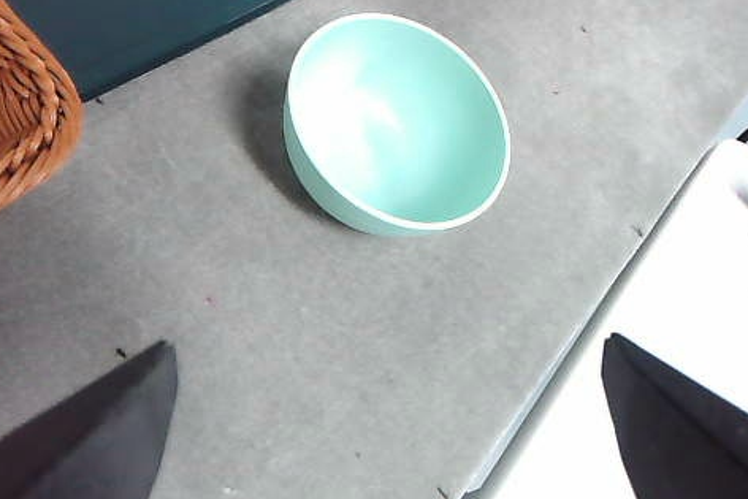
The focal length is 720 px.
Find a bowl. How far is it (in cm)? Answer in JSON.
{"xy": [398, 119], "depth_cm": 42.3}
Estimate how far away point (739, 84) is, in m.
0.591
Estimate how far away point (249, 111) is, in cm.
38.1
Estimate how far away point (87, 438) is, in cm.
9.2
